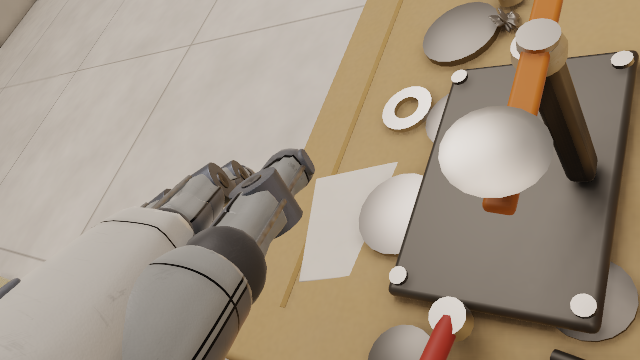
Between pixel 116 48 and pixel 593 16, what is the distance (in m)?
1.154

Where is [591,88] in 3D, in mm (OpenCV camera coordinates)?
(222, -75, 426)

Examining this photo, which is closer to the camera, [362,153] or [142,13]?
[362,153]

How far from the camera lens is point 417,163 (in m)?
0.503

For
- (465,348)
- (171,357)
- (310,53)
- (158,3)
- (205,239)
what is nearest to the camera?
(171,357)

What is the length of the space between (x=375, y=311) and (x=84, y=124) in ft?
3.150

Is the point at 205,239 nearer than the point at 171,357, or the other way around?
the point at 171,357

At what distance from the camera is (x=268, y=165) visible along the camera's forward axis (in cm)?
17.1

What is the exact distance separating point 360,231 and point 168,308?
39.4cm

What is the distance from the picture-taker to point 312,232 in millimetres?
529

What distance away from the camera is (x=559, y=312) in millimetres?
349

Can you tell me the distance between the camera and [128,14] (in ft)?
4.632

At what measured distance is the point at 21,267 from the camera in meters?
0.973

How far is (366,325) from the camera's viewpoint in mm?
440

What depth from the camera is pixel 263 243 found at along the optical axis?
0.140 metres

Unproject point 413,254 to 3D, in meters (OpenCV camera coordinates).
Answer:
(0.078, 0.062, 0.436)

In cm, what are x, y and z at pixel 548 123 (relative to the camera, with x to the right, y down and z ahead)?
(14.9, -3.7, 33.9)

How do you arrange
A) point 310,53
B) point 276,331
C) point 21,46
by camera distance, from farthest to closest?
point 21,46 > point 310,53 > point 276,331

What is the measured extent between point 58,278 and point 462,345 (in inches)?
13.55

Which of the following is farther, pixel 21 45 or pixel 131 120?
pixel 21 45

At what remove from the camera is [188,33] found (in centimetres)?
112.1

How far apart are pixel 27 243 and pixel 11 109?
0.715 m

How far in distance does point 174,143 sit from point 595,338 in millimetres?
730
